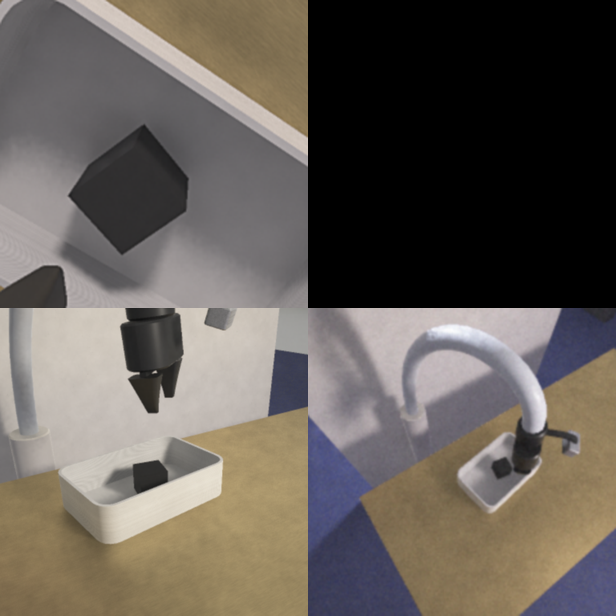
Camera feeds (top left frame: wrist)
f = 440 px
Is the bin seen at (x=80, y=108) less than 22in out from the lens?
Yes
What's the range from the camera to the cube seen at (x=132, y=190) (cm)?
23.7cm
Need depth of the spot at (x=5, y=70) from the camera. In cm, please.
25.5cm
